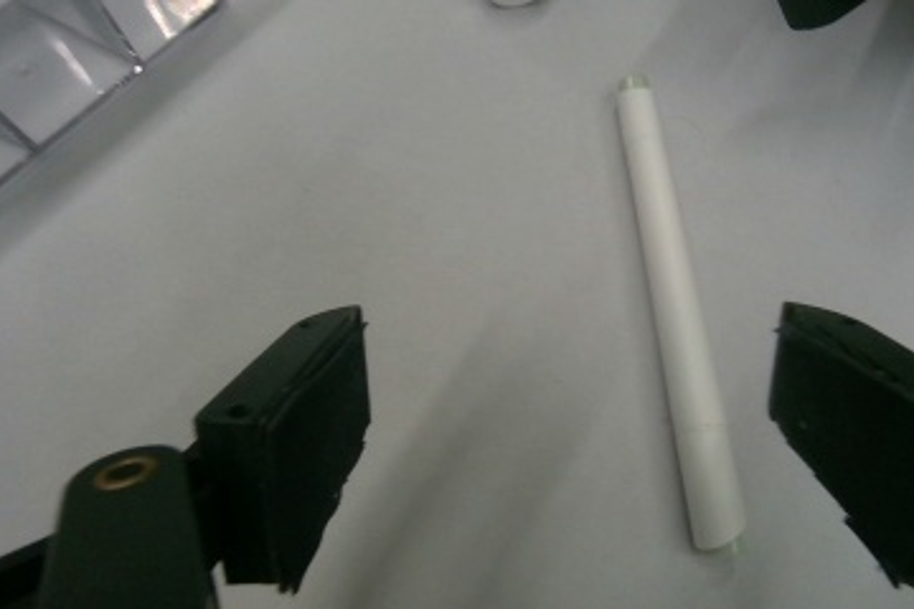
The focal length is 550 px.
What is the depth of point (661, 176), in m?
0.165
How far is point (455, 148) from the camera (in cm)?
17.7
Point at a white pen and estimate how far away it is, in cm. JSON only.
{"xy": [712, 501], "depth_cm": 13.0}
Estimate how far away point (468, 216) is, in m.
0.167
